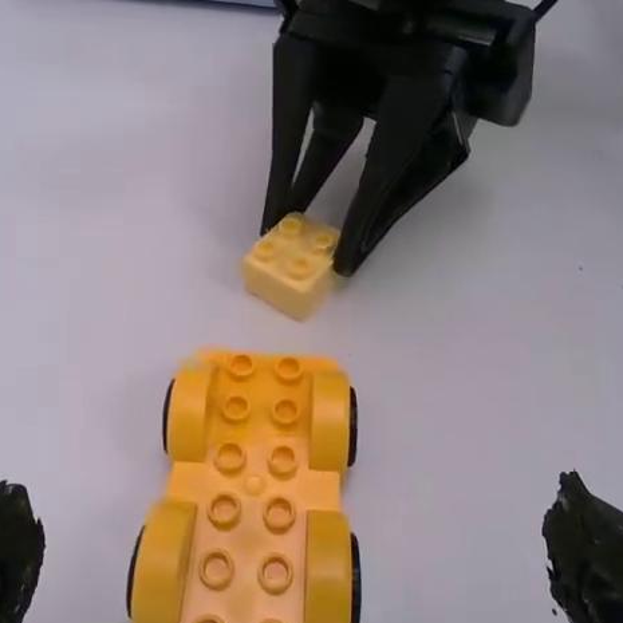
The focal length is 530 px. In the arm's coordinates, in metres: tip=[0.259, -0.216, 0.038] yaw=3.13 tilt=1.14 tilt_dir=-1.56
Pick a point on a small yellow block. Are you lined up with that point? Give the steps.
Small yellow block: pixel (287, 268)
Going straight down, the gripper lands at: (297, 585)
Gap right in the picture ≈ -0.002 m
Gap up in the picture ≈ 0.115 m
Picture right, in the arm's axes = (cos(yaw), sin(yaw)) = (cos(3.13), sin(3.13)) = (-1.000, 0.012)
Picture up, in the arm's axes = (-sin(yaw), cos(yaw)) = (-0.012, -1.000)
Move = gap right × picture right + gap up × picture up = -0.002 × (-1.000, 0.012) + 0.115 × (-0.012, -1.000) = (0.001, -0.115) m
Target = tip + move = (0.259, -0.216) + (0.001, -0.115) = (0.260, -0.331) m
Length of the move = √(0.001² + (-0.115)²) = 0.115 m
Lined up (within 0.02 m)? 0.115 ≥ 0.02, so no
